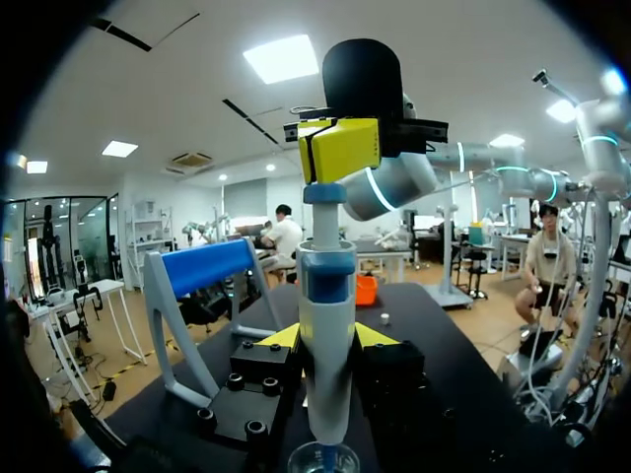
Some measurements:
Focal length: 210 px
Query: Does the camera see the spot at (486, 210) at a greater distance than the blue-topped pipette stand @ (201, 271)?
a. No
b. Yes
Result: b
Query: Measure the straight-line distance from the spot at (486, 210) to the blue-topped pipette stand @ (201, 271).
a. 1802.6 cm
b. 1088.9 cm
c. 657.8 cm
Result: c
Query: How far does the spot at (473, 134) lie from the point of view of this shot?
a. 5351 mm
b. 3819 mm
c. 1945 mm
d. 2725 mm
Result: d
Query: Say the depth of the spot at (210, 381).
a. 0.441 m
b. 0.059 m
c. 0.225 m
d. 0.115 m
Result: c
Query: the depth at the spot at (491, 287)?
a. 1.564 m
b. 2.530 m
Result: b
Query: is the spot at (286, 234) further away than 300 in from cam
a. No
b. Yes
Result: a
